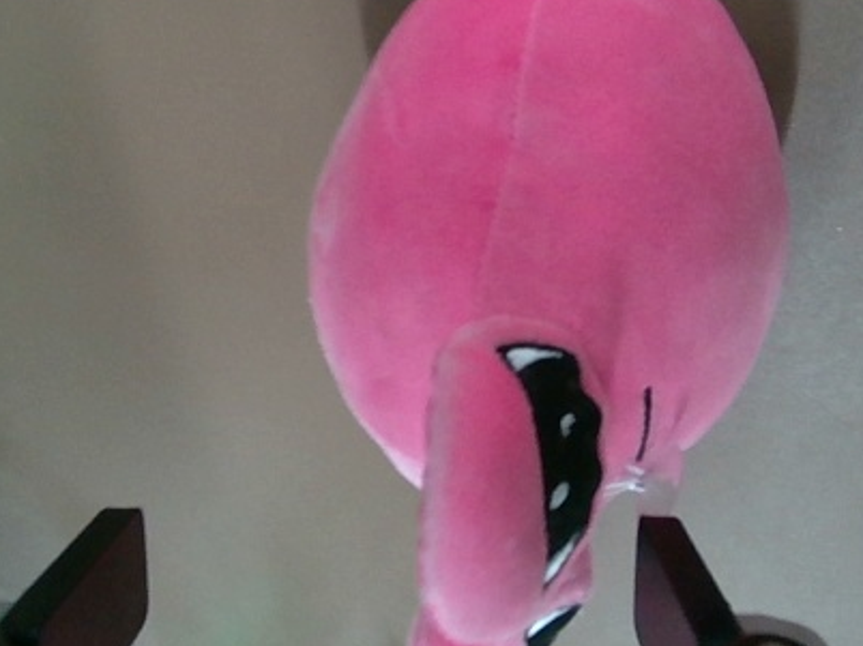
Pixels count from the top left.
> If the hand keeps moving straight where it points, how far until the fingertips are level with the toy near (546, 224)? Tell me briefly.
3.0 centimetres.
> Move the jaws to point at the toy near (546, 224): how far each way? Tell me briefly.
3.3 centimetres right and 6.6 centimetres up, then it's aligned.
